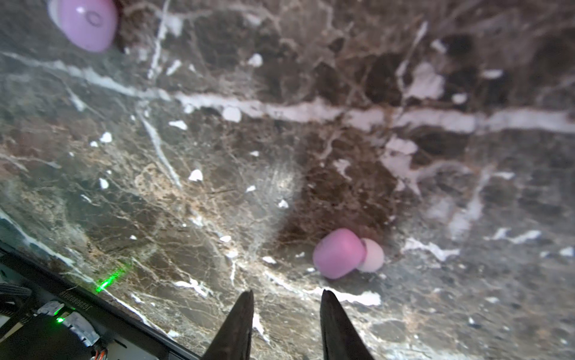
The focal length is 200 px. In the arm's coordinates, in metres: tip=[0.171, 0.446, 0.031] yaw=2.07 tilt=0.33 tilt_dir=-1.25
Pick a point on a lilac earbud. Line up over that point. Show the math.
Lilac earbud: pixel (86, 19)
Spot straight below the gripper: (292, 277)
Offset right in the image ≈ -0.072 m
Offset up in the image ≈ 0.106 m
Image right, in the arm's axes = (cos(yaw), sin(yaw)) = (cos(2.07), sin(2.07)) = (-0.479, 0.878)
Image up, in the arm's axes = (-sin(yaw), cos(yaw)) = (-0.878, -0.479)
Move = offset right × image right + offset up × image up = -0.072 × (-0.479, 0.878) + 0.106 × (-0.878, -0.479) = (-0.059, -0.114) m
New position = tip + move = (0.171, 0.446) + (-0.059, -0.114) = (0.112, 0.332) m
Distance to move = √((-0.059)² + (-0.114)²) = 0.128 m
Already lined up (within 0.02 m)? 0.128 ≥ 0.02, so no
